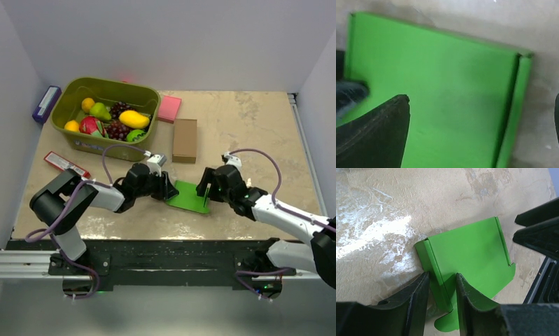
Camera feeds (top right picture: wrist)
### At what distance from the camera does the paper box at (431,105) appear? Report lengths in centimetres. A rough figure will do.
Roughly 20 cm from the viewpoint.

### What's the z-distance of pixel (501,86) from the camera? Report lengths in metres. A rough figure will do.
0.17 m.

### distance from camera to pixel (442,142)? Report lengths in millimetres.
197 mm.

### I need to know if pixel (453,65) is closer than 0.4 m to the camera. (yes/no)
yes

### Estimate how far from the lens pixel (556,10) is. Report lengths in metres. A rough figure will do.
Around 0.17 m.

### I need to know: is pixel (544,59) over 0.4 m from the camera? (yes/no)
no

